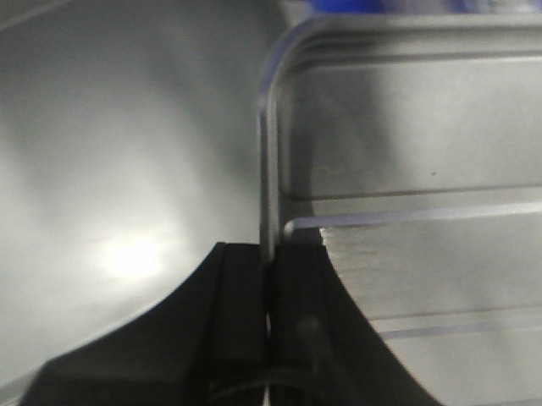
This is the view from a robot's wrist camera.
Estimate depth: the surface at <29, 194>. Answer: I'd say 28.9 centimetres.
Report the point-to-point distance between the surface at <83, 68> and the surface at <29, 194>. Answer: Looks like 9.4 centimetres.
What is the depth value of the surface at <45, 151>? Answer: The camera is 27.8 centimetres from the surface at <45, 151>.
